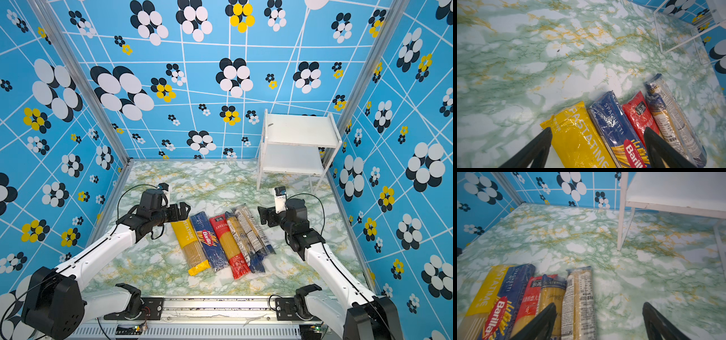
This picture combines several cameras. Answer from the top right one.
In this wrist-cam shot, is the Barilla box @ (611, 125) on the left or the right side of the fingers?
I'm going with right.

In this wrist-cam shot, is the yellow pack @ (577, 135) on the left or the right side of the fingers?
I'm going with left.

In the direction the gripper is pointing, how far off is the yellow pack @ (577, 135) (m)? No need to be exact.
About 0.05 m along the axis.

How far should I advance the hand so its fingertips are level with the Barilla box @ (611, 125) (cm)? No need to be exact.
Approximately 8 cm.

